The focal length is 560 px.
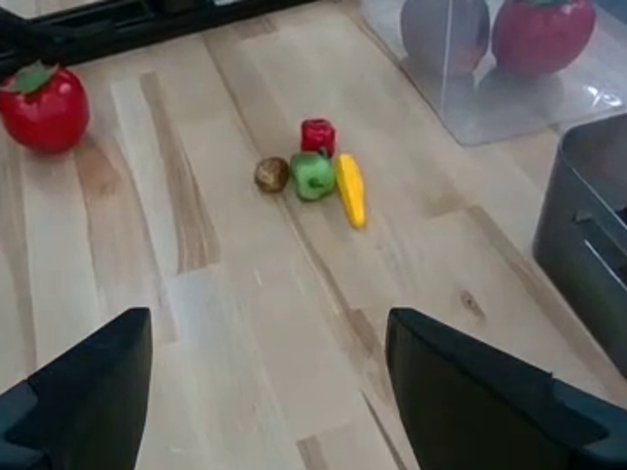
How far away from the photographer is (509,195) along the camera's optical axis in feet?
1.349

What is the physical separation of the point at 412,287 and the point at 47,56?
1.298ft

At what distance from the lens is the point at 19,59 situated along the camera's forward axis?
50.4cm

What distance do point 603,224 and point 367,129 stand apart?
20.0 cm

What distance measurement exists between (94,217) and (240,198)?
0.108 metres

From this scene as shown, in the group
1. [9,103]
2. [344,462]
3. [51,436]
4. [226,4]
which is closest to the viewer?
[51,436]

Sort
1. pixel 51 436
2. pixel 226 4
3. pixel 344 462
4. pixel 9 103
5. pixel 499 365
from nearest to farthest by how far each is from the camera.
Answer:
pixel 51 436 → pixel 499 365 → pixel 344 462 → pixel 9 103 → pixel 226 4

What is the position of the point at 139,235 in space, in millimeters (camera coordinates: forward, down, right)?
(386, 0, -123)

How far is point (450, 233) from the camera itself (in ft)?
1.277

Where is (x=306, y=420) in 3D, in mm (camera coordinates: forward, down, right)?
(305, 100, -4)

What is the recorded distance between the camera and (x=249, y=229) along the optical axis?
39.1cm

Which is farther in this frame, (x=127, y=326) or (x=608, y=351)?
(x=608, y=351)

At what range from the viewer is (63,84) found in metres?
0.413

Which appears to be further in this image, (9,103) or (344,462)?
(9,103)

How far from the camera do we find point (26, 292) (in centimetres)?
35.4

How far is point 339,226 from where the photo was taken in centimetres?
39.3

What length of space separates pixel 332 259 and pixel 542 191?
156 mm

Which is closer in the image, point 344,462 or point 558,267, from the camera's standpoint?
point 344,462

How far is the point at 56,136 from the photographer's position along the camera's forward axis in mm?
415

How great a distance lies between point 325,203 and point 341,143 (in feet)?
0.214

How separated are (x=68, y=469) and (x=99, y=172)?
0.402 m

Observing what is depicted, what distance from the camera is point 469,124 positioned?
0.425 m

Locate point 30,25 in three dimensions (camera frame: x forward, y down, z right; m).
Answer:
(0.487, -0.194, -0.259)
